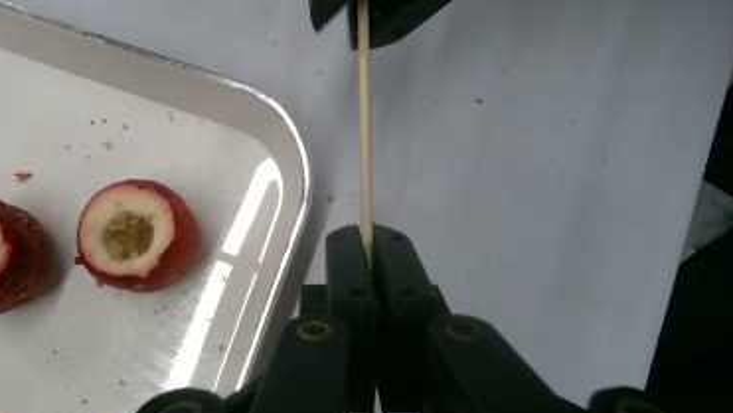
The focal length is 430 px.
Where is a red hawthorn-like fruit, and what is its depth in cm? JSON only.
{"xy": [137, 226], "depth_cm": 11.4}
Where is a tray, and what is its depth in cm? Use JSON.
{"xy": [32, 97], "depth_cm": 13.6}
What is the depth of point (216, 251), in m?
0.130
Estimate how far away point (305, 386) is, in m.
0.057
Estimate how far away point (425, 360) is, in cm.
7.3
